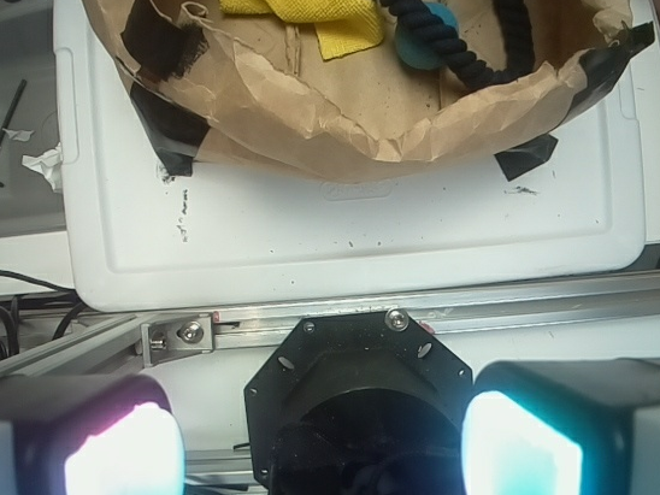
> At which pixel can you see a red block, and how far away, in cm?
I can't see the red block here.
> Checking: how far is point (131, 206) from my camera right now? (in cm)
~28.5 cm
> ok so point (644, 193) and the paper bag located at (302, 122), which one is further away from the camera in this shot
Point (644, 193)
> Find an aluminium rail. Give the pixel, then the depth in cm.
(446, 316), 28.5 cm
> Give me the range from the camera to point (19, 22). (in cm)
~32.0 cm
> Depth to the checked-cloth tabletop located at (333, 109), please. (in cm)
The camera can't see the checked-cloth tabletop from here.
